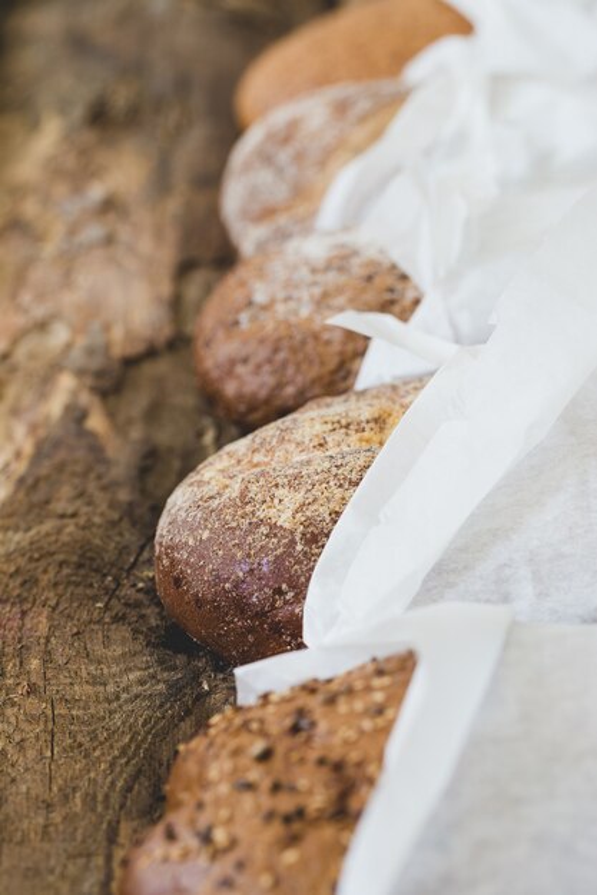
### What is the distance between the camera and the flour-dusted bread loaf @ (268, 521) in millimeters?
552 mm

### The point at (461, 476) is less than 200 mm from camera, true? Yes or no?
no

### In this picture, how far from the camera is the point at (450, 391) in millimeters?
535 mm

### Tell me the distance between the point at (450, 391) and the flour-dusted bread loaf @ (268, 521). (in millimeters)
78 mm

